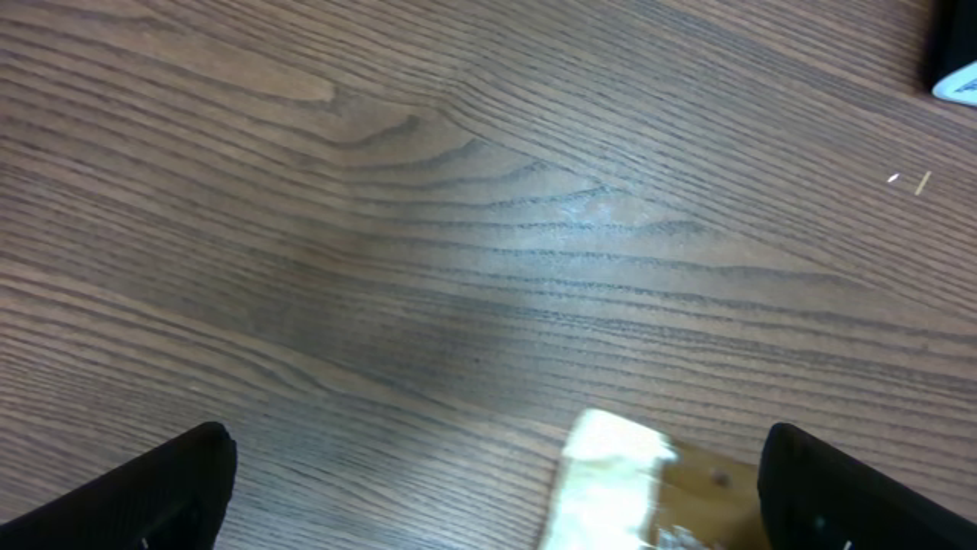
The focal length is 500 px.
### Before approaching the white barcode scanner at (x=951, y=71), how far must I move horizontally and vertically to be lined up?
Move 0.217 metres right and 0.057 metres up to align with the white barcode scanner at (x=951, y=71).

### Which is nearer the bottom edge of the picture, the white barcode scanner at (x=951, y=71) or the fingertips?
The fingertips are closer to the bottom edge than the white barcode scanner at (x=951, y=71).

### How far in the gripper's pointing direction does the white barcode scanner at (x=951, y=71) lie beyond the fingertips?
0.180 metres.

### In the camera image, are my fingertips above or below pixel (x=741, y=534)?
The fingertips appear above pixel (x=741, y=534) in the camera image.

